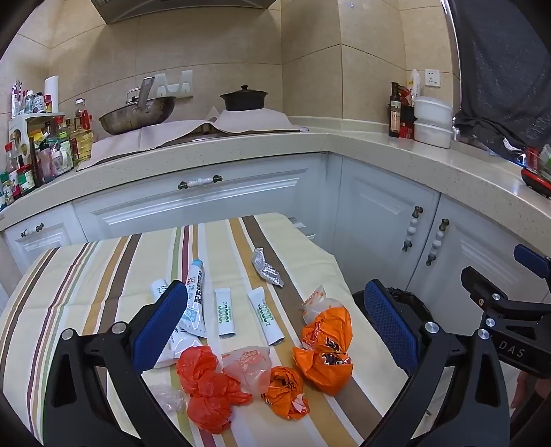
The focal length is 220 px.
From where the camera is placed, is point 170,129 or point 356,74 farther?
point 356,74

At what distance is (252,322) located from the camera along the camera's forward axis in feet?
0.84

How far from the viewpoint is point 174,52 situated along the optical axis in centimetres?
71.1

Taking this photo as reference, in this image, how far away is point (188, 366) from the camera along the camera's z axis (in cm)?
16.3

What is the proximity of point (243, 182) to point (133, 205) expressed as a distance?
32.1 cm

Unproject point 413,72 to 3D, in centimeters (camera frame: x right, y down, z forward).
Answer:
(62.5, -68.4, 63.9)

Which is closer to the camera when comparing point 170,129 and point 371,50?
point 170,129

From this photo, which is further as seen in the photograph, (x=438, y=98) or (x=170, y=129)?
(x=438, y=98)

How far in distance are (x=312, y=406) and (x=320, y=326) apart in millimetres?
90

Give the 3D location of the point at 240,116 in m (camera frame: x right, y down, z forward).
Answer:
(-0.120, -0.367, 0.671)

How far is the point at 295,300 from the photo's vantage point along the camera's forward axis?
0.949ft

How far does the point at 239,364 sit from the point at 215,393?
1.52 inches

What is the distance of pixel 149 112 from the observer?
54.9 centimetres

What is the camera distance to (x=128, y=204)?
47.9 centimetres

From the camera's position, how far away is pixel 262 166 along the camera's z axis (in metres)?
0.60

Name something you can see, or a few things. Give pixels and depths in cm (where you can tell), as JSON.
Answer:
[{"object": "wok", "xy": [136, 116], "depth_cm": 52.4}, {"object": "black pot", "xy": [243, 99], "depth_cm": 71.7}, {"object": "foil blister pack", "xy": [267, 269], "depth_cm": 33.2}, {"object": "striped tablecloth", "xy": [84, 276]}, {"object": "beige counter", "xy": [241, 151], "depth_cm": 53.8}, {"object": "blue-white tube", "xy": [194, 297], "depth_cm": 25.7}]

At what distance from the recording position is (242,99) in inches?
28.26

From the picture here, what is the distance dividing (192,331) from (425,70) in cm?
124.4
